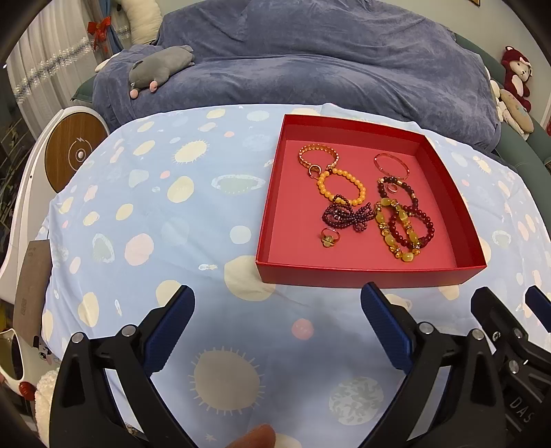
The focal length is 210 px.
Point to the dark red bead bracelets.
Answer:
(425, 221)

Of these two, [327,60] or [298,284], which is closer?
[298,284]

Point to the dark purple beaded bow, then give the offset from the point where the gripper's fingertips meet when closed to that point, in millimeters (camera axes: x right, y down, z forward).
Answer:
(348, 215), offset (83, -44, 101)

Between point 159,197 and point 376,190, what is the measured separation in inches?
11.96

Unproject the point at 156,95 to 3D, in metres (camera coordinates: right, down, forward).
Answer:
(-0.567, -0.606, 0.755)

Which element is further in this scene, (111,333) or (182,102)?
(182,102)

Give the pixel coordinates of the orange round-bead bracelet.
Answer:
(341,186)

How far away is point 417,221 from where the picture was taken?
0.751 feet

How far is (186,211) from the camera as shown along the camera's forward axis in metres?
0.253

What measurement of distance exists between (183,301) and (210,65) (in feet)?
3.982

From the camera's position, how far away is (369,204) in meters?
0.225

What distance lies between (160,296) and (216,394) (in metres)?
0.114

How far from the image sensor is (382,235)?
21.9 centimetres

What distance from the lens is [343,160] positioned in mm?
295

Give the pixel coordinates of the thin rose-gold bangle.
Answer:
(391, 165)

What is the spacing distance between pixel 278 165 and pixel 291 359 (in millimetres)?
212

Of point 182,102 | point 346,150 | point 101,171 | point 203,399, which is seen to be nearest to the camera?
point 203,399

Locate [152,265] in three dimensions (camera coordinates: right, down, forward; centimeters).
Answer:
(-14.2, 4.8, 21.1)

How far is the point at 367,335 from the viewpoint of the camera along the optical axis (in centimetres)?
16.2

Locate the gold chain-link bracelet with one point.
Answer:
(319, 155)

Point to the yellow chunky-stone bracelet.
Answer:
(396, 227)

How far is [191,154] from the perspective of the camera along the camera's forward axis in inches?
12.78

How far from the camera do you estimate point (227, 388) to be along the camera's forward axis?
0.141 m
